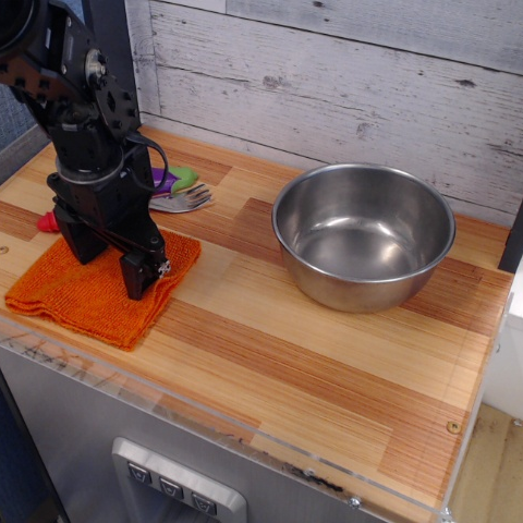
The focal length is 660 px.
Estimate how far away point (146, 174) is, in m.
0.415
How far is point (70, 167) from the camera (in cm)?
38.2
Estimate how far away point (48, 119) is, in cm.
35.9
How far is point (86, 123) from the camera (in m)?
0.354
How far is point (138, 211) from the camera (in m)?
0.421
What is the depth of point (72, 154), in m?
0.373
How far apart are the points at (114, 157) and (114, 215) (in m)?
0.039
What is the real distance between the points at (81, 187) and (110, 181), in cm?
1.9
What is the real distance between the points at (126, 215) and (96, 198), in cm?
3.2
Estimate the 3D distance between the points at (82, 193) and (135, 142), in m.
0.045
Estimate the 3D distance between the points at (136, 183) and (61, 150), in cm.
5.5
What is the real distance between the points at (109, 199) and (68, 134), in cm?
5.1
